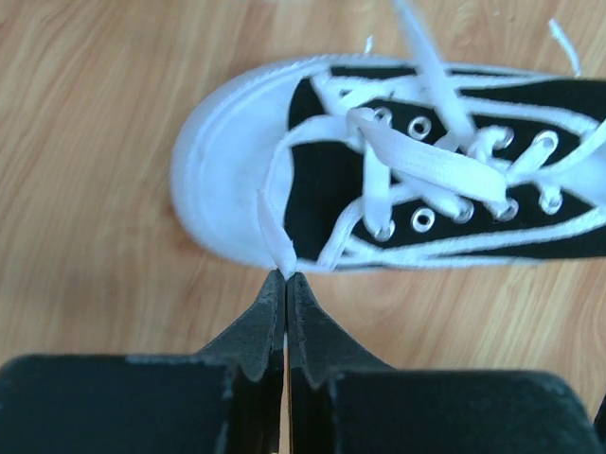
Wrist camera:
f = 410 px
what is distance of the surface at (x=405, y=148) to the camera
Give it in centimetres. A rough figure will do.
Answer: From where the picture was taken, the surface at (x=405, y=148) is about 14 centimetres away.
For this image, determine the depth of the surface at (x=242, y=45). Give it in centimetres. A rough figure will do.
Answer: The camera is separated from the surface at (x=242, y=45) by 19 centimetres.
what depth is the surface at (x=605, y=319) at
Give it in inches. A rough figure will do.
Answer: The depth of the surface at (x=605, y=319) is 10 inches.
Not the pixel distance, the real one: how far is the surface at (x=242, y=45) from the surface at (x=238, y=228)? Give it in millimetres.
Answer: Measured in 3D, the distance from the surface at (x=242, y=45) to the surface at (x=238, y=228) is 89 millimetres.
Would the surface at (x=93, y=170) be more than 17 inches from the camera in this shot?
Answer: no
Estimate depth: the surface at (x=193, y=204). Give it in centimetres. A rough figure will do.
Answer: The surface at (x=193, y=204) sits 17 centimetres from the camera.
